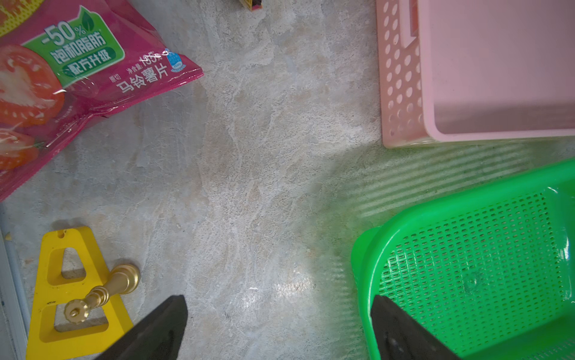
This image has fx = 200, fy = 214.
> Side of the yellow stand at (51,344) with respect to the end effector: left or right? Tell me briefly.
From what I can see, left.
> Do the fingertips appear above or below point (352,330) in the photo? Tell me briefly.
In the photo, the fingertips are above point (352,330).
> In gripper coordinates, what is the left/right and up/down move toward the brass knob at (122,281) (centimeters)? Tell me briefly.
You'd move 16.1 centimetres left and 8.6 centimetres down.
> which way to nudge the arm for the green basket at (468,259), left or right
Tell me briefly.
Right, I think.
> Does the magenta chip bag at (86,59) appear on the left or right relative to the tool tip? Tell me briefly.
I'd say left.
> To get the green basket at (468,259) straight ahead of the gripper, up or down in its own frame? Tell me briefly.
Move the gripper down.
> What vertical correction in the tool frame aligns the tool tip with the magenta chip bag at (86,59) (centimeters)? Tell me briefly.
The gripper should go 10.1 centimetres up.
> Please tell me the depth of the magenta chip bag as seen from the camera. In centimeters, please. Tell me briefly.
That's 16.2 centimetres.
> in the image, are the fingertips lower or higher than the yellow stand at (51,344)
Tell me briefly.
The fingertips are higher in the image.
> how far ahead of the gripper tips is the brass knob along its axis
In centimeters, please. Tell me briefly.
The brass knob: 8.0 centimetres.
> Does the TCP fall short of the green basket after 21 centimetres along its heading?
No.
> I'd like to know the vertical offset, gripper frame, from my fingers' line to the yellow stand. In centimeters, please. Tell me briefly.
A correction of 13.5 centimetres down.
